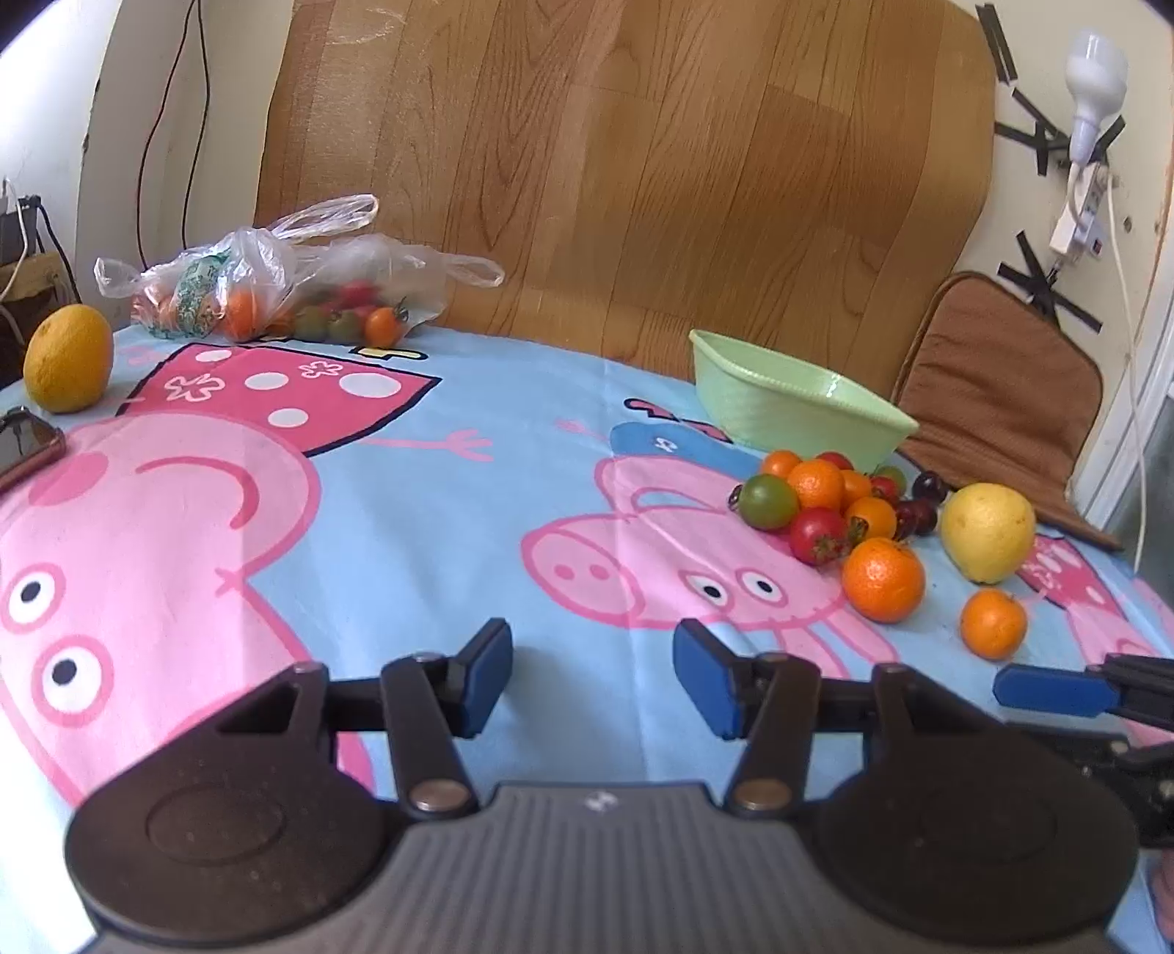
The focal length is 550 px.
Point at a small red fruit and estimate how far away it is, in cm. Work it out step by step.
Position in the image: (817, 534)
Endpoints: (817, 507), (819, 565)
Size in the image = √((819 − 817)² + (565 − 507)²) = 58 px
True size ≈ 2.7 cm
Distance = focal length × true size / size in the image = 550 × 2.7 / 58 = 25.6 cm
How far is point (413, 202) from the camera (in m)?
0.463
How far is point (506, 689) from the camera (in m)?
0.152
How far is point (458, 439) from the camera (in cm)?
27.6
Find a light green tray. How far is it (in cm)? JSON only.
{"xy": [768, 398], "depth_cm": 34.9}
